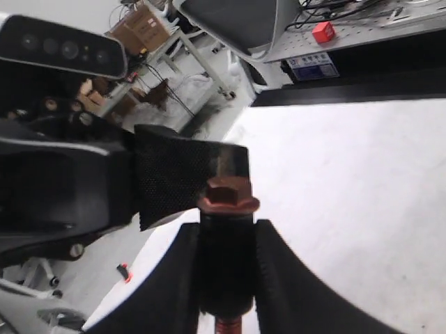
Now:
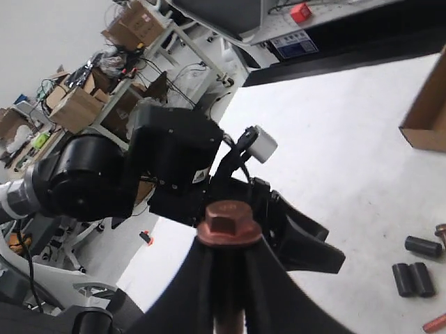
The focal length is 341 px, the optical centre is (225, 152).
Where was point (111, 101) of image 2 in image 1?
[108, 105]
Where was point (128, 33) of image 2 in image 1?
[132, 36]
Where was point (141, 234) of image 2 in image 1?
[119, 267]
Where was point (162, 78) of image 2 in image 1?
[162, 86]
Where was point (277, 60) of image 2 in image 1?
[291, 81]
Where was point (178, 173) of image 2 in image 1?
moved
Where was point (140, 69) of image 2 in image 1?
[141, 75]
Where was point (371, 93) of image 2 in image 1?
[407, 133]
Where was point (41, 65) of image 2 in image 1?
hidden
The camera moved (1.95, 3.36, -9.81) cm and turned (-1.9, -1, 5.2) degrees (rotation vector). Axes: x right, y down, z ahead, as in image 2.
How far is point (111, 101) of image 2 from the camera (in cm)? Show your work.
Match in image 1: (108, 105)
Lens distortion: small
Without the rotation = (108, 105) rotated by (1.9, 1, -5.2) degrees = (110, 104)
Shift in y = 104 - 101 = 3 px, too small to triangulate
Depth by eye ≈ 244.6 cm
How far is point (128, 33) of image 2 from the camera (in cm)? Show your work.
Match in image 1: (132, 36)
Lens distortion: small
Without the rotation = (132, 36) rotated by (1.9, 1, -5.2) degrees = (127, 33)
Shift in x = 127 - 128 = -1 px, too small to triangulate
Depth by eye ≈ 266.9 cm
